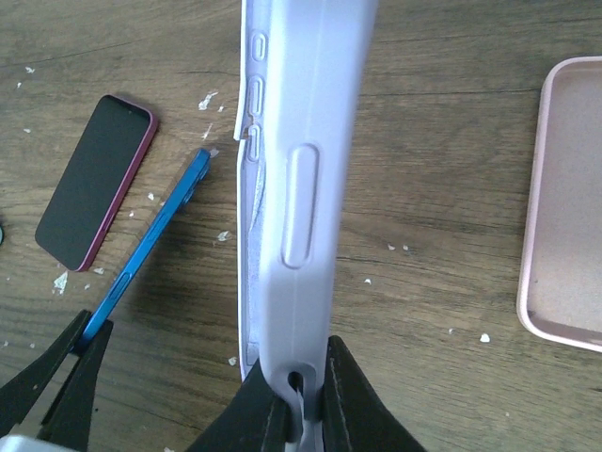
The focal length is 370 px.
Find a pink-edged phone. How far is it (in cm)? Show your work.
Location: (116, 138)
Edge pixels: (57, 259), (133, 103)
Apparent span = √((133 − 57)² + (259 − 103)²) = 174 px
Physical span ≈ 14.6 cm
Depth = focal length × physical span ÷ apparent span = 370 × 14.6 ÷ 174 = 31.0 cm
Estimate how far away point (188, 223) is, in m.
0.278
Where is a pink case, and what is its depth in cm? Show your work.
Location: (559, 303)
Edge pixels: (559, 64), (559, 341)
Apparent span = 341 − 64 = 277 px
Physical span ≈ 14.8 cm
Depth = focal length × physical span ÷ apparent span = 370 × 14.8 ÷ 277 = 19.8 cm
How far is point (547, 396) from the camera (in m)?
0.184
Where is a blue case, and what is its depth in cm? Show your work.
Location: (198, 169)
Edge pixels: (79, 349), (208, 152)
Apparent span = √((208 − 79)² + (349 − 152)²) = 235 px
Physical span ≈ 14.7 cm
Depth = focal length × physical span ÷ apparent span = 370 × 14.7 ÷ 235 = 23.1 cm
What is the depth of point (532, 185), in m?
0.199
